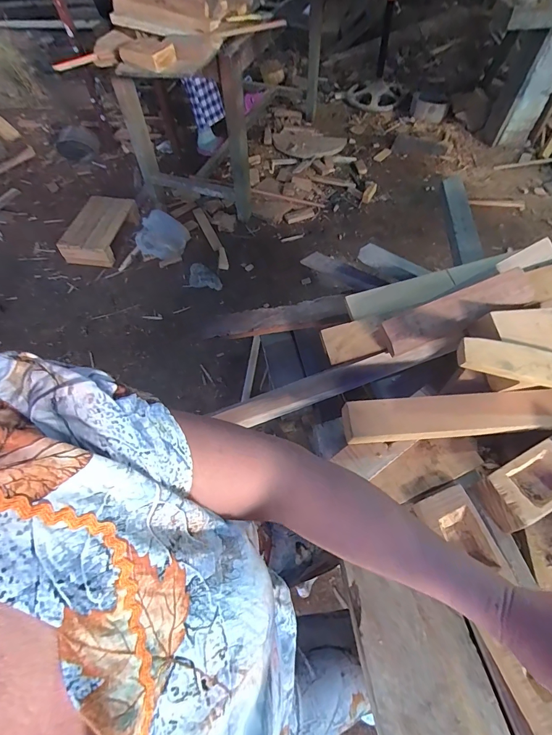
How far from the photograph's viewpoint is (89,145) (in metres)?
2.294

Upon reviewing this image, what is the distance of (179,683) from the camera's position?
183 millimetres

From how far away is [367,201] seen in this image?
6.553 ft

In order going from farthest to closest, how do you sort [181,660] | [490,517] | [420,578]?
[490,517] → [420,578] → [181,660]

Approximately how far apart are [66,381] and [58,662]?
11.8 cm

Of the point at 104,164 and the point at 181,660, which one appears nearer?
the point at 181,660

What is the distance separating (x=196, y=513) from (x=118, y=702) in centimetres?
9.1

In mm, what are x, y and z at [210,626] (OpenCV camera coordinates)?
(-36, 142, 201)

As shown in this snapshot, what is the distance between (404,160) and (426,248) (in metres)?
0.831

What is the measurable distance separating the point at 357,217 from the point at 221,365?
1.140 m

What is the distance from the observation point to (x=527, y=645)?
0.251m

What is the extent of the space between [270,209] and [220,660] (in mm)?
1990

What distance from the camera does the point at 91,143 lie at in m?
2.332

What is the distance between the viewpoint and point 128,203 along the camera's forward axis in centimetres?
175.3

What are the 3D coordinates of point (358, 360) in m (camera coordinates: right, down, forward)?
(0.124, -0.011, 0.551)

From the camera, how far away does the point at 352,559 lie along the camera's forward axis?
31.8 cm

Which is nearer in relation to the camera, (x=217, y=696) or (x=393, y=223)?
(x=217, y=696)

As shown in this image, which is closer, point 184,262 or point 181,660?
point 181,660

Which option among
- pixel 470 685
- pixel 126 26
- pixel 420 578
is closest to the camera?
pixel 420 578

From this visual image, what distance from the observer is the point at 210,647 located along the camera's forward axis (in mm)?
197

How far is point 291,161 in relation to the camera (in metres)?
2.271

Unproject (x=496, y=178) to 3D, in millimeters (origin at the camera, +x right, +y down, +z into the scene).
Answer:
(1297, -1115, 2154)

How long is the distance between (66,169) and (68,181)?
78 millimetres
